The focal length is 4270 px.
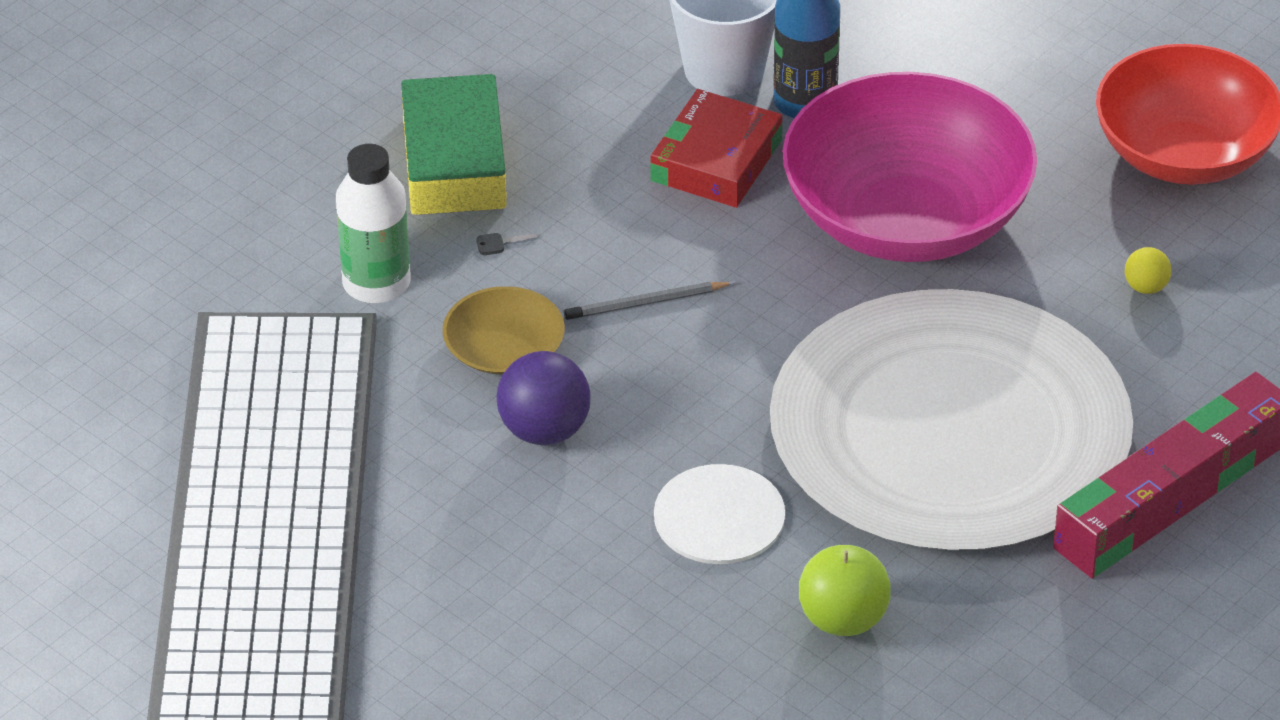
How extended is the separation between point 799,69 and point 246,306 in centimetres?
46.1

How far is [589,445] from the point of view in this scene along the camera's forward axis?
9.971 feet

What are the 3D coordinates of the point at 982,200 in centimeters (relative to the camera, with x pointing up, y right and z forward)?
(11.9, 25.7, 320.2)

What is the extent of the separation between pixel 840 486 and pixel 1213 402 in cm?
26.9

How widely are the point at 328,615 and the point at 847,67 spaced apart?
2.264ft

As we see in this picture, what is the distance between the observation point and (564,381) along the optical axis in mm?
2999

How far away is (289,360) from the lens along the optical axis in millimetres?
3078

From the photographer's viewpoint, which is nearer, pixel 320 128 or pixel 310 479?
pixel 310 479

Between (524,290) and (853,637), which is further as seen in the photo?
(524,290)

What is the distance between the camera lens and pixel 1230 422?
9.801 feet

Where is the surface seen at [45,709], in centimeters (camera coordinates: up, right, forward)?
(-23.5, -39.9, 287.0)

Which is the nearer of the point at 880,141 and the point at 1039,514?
the point at 1039,514

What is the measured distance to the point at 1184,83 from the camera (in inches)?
129.14

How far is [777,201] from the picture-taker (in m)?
3.217

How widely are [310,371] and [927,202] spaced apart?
49.0 centimetres

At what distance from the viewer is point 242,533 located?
295.8cm

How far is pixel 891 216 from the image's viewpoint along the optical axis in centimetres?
319.9
